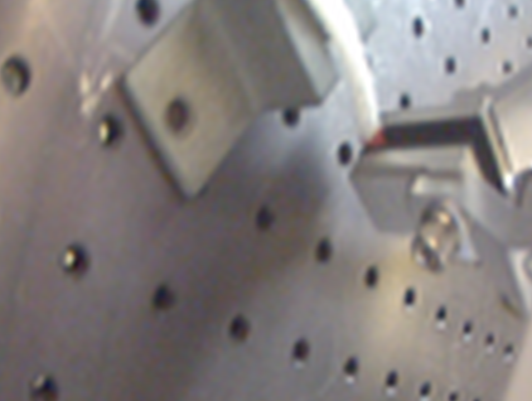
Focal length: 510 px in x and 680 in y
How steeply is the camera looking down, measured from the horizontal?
53 deg.

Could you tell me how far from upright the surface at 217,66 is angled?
89 deg.

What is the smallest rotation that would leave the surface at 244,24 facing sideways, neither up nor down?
0 deg.

